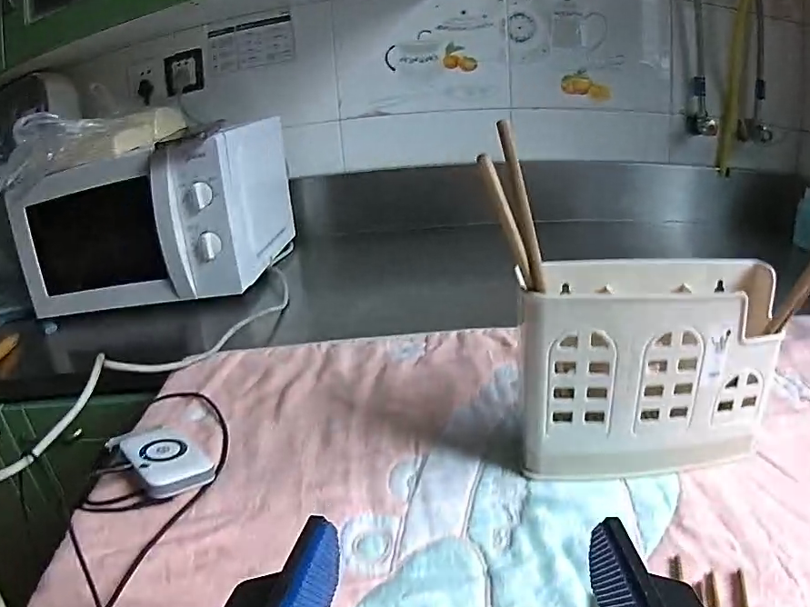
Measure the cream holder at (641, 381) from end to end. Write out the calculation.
Physical span ≈ 15.6 cm
Endpoints: (651, 261), (655, 473)
Span in the image = √((655 - 651)² + (473 - 261)²) = 212 px
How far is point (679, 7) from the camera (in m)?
0.88
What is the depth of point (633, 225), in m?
1.06
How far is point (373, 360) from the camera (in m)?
0.57
